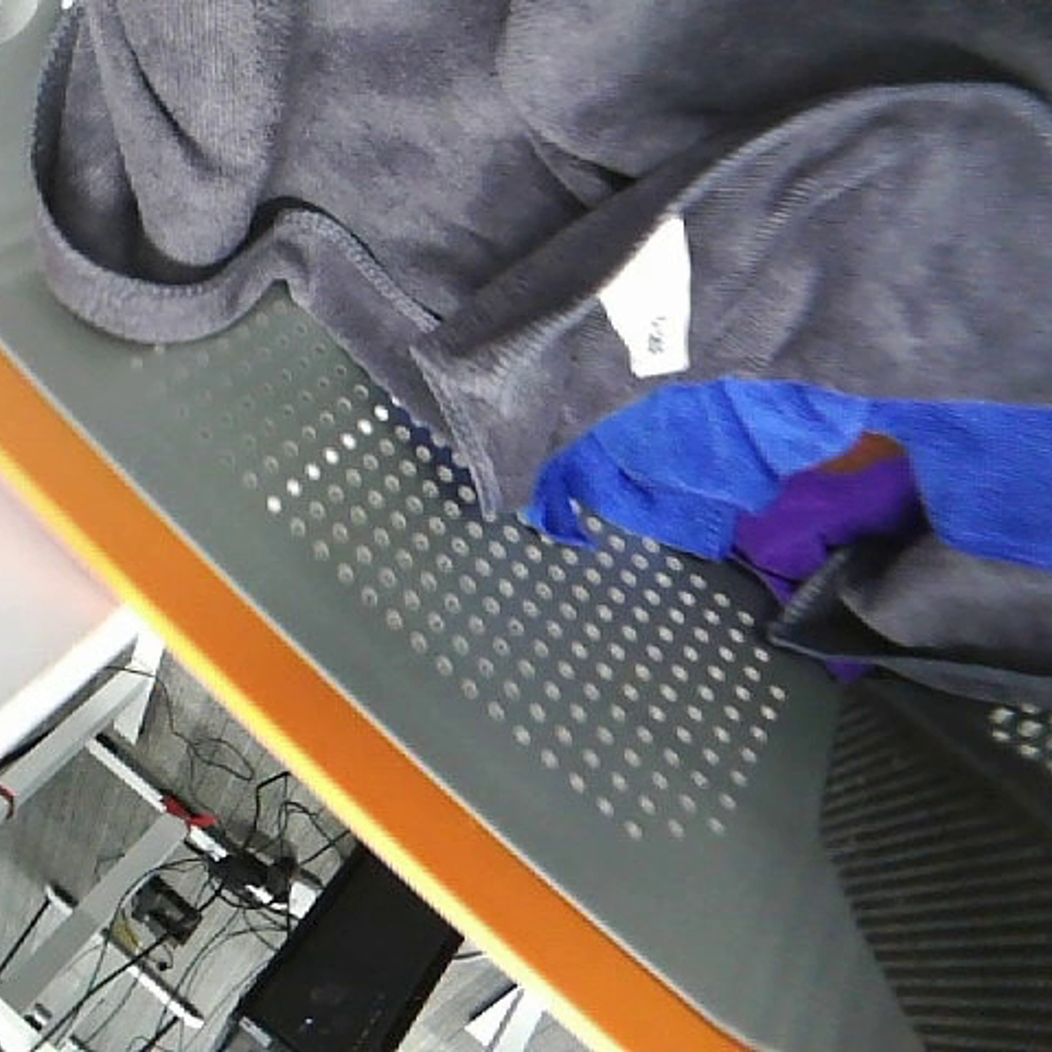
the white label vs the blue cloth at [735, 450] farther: The blue cloth.
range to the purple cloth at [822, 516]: 14 inches.
